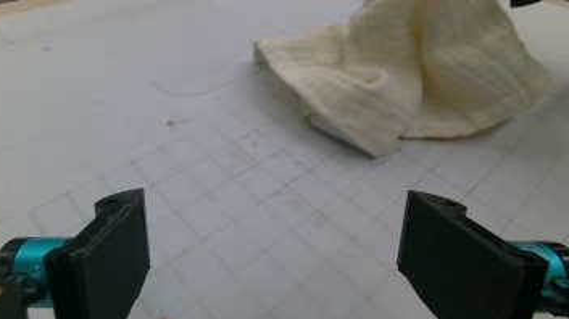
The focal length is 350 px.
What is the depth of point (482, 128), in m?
0.238
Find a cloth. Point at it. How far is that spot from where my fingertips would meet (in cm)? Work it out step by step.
Where the fingertips would meet: pixel (270, 216), depth ~ 11.4 cm
Cloth: pixel (426, 71), depth ~ 24.1 cm
Forward = object depth - fingertip depth = 24.1 - 11.4 = 12.7 cm
Right of the fingertips ~ 11.9 cm
Down from the fingertips ~ -9.2 cm
Total distance = sqrt(forward**2 + right**2 + down**2) = sqrt(12.7**2 + 11.9**2 + (-9.2)**2) = 19.7 cm
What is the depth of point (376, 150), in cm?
21.9
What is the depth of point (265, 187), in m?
0.199
